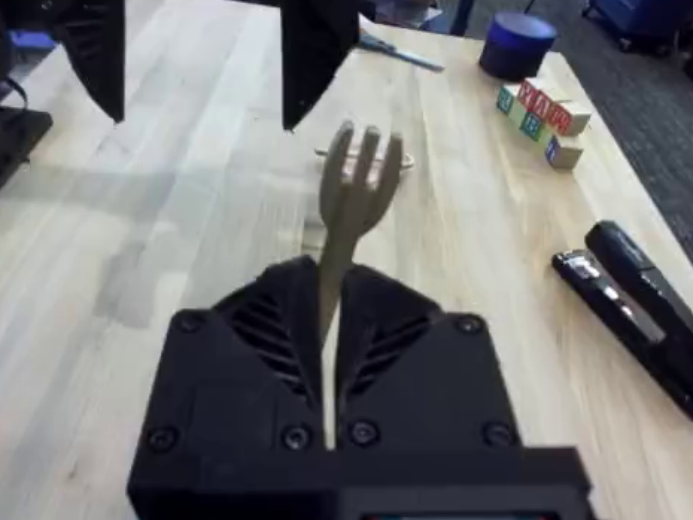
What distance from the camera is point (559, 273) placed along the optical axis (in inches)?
21.14

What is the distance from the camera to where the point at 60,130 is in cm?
58.1

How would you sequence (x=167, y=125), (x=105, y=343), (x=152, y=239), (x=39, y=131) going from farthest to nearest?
(x=167, y=125) → (x=39, y=131) → (x=152, y=239) → (x=105, y=343)

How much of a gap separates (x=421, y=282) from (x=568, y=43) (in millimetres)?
3449

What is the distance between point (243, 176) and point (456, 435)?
49.0 centimetres

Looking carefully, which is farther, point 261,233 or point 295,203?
point 295,203

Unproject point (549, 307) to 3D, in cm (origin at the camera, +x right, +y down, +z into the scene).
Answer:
(18.3, 4.3, 50.3)

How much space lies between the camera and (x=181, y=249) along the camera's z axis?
480 mm

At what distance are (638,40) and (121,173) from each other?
3.620m

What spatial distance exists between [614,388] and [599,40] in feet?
12.108

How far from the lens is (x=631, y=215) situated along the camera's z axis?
63.1 centimetres

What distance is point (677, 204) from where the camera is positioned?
224.2 centimetres

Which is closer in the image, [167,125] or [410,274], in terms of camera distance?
[410,274]

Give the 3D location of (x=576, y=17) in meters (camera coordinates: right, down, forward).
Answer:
(1.566, -1.666, 3.776)

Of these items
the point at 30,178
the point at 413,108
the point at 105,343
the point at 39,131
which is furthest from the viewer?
the point at 413,108

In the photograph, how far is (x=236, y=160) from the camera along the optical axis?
59.0 cm

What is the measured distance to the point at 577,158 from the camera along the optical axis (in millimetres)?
674

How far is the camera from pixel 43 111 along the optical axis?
602 mm

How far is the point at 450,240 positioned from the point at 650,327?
18.7cm

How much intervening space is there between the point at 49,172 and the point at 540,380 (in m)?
0.491

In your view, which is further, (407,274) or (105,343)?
(407,274)

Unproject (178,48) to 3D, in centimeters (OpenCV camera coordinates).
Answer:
(-24.0, -30.2, 76.3)

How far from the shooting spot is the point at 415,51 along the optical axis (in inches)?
34.41
